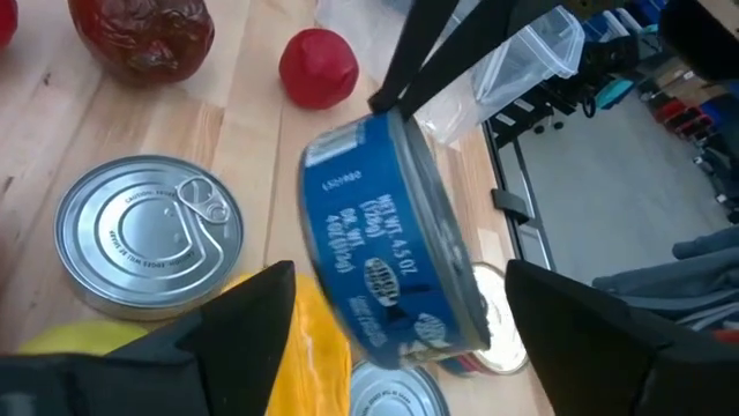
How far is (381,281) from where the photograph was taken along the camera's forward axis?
9.0cm

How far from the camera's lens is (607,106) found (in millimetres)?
2598

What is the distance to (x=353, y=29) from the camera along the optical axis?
1.343 feet

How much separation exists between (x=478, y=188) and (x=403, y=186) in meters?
0.365

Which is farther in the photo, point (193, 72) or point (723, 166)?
point (723, 166)

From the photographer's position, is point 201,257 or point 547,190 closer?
point 201,257

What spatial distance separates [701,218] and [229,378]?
5172 millimetres

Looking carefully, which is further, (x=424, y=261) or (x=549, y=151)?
(x=549, y=151)

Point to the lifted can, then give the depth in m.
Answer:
(387,250), 0.088 m

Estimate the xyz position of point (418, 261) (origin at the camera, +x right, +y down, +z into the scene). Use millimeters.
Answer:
(11, 11, 87)

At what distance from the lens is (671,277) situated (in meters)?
1.002

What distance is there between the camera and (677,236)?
332.1cm

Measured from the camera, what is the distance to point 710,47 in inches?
4.99

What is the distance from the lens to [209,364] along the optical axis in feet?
0.197

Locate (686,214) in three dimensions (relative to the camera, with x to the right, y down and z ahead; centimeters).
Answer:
(317.3, 2.1, 373.3)

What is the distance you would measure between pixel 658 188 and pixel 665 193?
0.166 metres

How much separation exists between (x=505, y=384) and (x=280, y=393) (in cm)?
22.2

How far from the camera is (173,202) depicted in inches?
7.94
